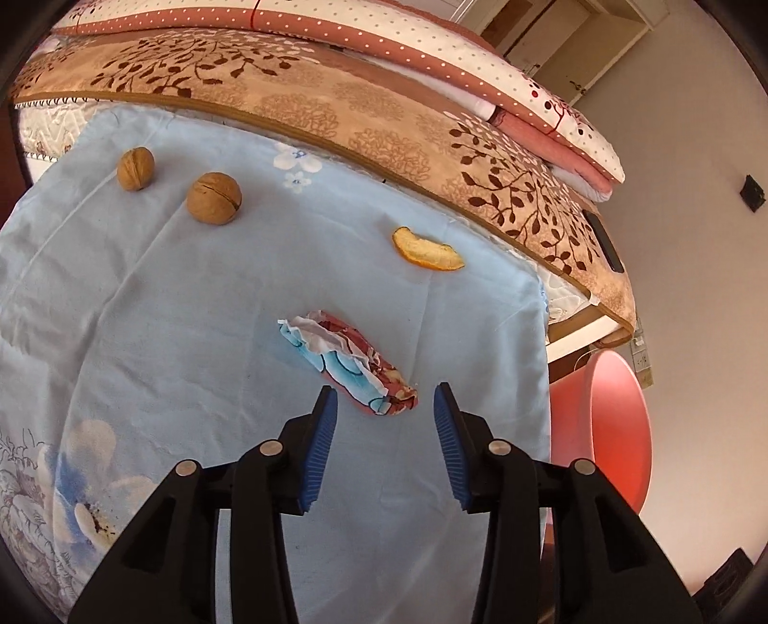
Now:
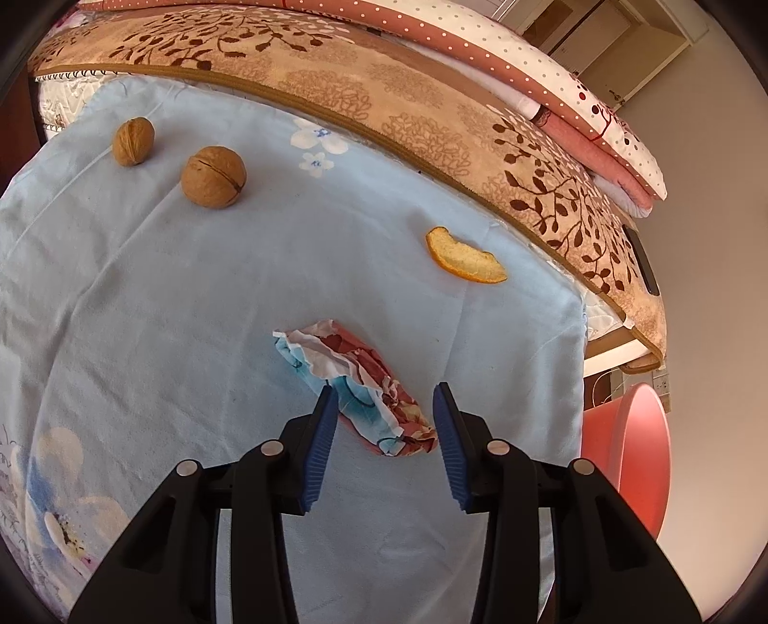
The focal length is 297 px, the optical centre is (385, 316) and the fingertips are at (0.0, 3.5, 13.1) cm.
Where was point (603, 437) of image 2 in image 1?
[573, 398]
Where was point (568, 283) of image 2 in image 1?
[524, 266]
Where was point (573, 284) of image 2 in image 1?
[530, 267]
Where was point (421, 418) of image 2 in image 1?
[401, 380]
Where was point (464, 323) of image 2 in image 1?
[431, 304]
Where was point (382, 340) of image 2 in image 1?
[363, 321]
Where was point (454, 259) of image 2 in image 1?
[418, 253]
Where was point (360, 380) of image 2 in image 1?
[349, 351]
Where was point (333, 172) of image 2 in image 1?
[311, 188]
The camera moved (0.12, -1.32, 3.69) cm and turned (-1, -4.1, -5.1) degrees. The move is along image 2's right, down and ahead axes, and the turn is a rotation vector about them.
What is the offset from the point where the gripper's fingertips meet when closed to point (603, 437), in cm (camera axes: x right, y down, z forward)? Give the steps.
Same point in image 1: (573, 398)
Lens distortion: too large to triangulate
Estimated depth: about 19.4 cm
Right of the camera: about 19.5 cm
Down from the camera: about 10.7 cm
Offset = (right, down, depth) - fingertips = (19.5, 10.7, 19.4) - (0.0, 3.5, 13.1) = (19.5, 7.2, 6.3) cm
Between the fingers? no
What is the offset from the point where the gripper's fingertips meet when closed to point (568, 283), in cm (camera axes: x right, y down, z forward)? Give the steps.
Same point in image 1: (524, 266)
Lens distortion: too large to triangulate
Estimated depth: about 24.1 cm
Right of the camera: about 17.3 cm
Down from the camera: about -3.2 cm
Offset = (right, down, depth) - fingertips = (17.3, -3.2, 24.1) - (0.0, 3.5, 13.1) = (17.3, -6.7, 11.0) cm
Between the fingers? no
